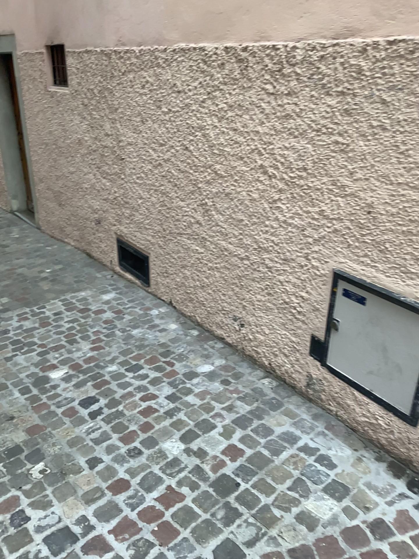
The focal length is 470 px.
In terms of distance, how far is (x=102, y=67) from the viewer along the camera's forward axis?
11.9ft

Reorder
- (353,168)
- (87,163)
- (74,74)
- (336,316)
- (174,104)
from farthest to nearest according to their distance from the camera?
(87,163) → (74,74) → (174,104) → (336,316) → (353,168)

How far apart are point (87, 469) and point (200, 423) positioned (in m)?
0.58

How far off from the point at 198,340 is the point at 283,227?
1.14 metres

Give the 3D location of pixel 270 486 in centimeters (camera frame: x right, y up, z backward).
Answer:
(26, -89, -193)

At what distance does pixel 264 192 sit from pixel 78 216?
2.58m

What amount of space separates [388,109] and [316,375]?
1333 millimetres

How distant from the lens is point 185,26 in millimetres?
2518

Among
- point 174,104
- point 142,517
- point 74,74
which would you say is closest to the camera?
point 142,517

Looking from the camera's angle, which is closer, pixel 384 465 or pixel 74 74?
pixel 384 465

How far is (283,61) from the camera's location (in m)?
2.16

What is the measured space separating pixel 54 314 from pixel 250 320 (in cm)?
164

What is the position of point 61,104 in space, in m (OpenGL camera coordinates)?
(-1.36, 1.56, -4.30)

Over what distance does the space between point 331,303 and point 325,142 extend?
29.2 inches

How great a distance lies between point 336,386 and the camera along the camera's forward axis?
232 centimetres

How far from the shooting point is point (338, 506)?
1843 millimetres

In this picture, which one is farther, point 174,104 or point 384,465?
point 174,104

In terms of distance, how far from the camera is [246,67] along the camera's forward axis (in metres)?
2.39

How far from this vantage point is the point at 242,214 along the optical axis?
8.77 ft

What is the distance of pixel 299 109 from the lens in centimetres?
213

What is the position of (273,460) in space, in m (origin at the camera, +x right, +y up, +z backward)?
(0.29, -0.84, -2.08)

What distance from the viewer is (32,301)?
3.87 meters
